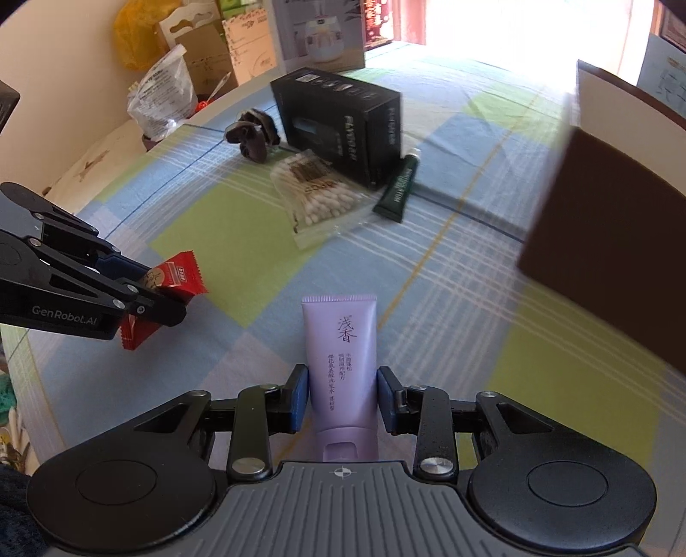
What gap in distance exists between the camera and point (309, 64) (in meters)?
0.40

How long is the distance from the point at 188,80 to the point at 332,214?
43.01 inches

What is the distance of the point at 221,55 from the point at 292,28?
0.76 meters

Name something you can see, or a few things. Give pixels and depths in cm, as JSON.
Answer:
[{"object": "slim dark green tube", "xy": [398, 191], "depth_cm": 24.7}, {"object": "lilac plastic squeeze tube", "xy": [341, 360], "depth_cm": 13.3}]

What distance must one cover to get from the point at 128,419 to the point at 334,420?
15.9 centimetres

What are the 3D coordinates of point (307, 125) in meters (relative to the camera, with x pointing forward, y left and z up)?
(0.261, 0.032, 0.156)

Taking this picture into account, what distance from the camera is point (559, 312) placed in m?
0.19

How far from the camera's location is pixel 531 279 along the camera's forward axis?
204 millimetres

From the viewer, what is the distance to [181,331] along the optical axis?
20.7 centimetres

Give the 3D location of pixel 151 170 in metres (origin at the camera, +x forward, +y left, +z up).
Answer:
(0.334, 0.243, 0.161)

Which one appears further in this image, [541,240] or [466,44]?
[466,44]

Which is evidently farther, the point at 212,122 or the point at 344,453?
the point at 212,122

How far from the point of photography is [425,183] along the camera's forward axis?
264 mm

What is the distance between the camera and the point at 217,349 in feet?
0.65

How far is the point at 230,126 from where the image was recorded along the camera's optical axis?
27.1 centimetres

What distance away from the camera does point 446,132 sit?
306mm

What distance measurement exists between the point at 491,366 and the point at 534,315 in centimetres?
5.2

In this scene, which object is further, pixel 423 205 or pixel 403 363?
pixel 423 205
